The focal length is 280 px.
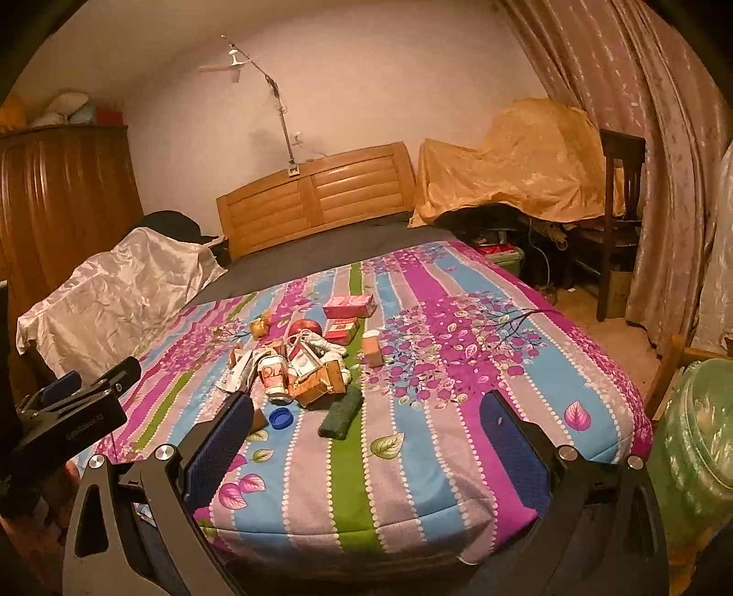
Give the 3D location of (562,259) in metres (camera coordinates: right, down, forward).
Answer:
(1.192, -0.322, 1.389)

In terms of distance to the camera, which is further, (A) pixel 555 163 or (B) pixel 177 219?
(B) pixel 177 219

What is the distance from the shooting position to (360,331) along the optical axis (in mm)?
652

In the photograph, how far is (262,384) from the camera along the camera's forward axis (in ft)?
1.706

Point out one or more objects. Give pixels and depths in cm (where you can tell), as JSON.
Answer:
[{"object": "scrubber", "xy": [341, 415], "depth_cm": 39.1}, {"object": "dark chair", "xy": [619, 220]}, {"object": "green plastic bin", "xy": [697, 440]}]

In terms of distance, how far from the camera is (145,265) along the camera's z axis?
1.469 m

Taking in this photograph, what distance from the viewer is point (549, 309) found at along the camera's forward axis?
503mm

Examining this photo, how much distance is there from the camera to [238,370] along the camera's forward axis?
527 mm

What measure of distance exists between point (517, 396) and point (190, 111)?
2825 mm

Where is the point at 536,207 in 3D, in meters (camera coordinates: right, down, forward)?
(0.903, -0.551, 1.220)

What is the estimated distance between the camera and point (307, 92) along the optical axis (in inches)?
64.54

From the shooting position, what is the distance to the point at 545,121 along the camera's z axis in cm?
117.5

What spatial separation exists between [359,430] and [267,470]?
0.146 metres

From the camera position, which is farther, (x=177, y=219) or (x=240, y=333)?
(x=177, y=219)

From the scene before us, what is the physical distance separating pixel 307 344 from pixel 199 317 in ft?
2.718

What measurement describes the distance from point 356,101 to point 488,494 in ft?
7.550

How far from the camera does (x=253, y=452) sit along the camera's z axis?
1.222 feet
